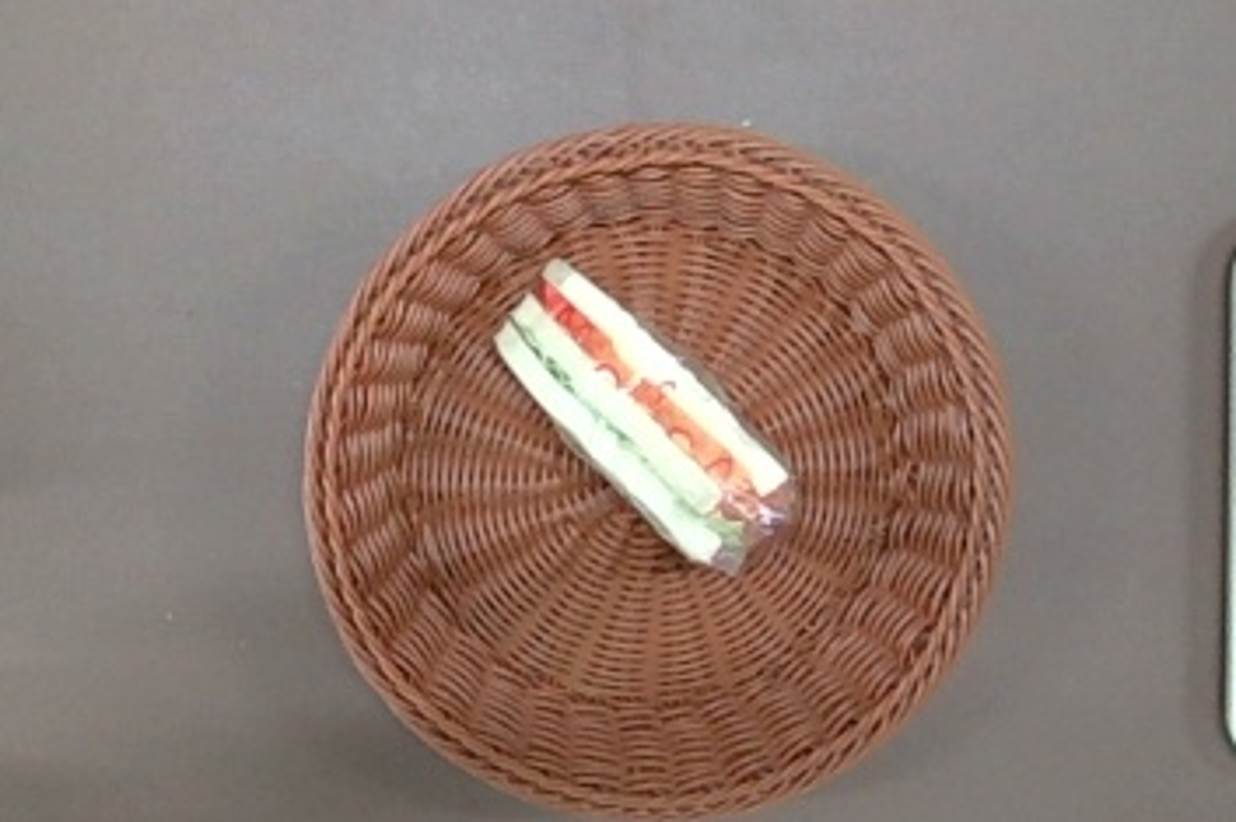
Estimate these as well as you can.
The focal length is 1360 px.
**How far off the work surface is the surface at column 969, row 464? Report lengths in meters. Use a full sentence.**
The surface at column 969, row 464 is 0.048 meters above the work surface.

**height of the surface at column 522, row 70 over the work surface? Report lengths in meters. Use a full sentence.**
Measured up from the work surface, the surface at column 522, row 70 is at 0.000 meters.

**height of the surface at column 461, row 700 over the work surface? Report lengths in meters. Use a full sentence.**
Relative to the work surface, the height of the surface at column 461, row 700 is 0.036 meters.

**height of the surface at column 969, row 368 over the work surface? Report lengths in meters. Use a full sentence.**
Measured up from the work surface, the surface at column 969, row 368 is at 0.056 meters.

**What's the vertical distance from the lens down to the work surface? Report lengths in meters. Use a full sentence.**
The lens's height over the work surface is 0.610 meters.

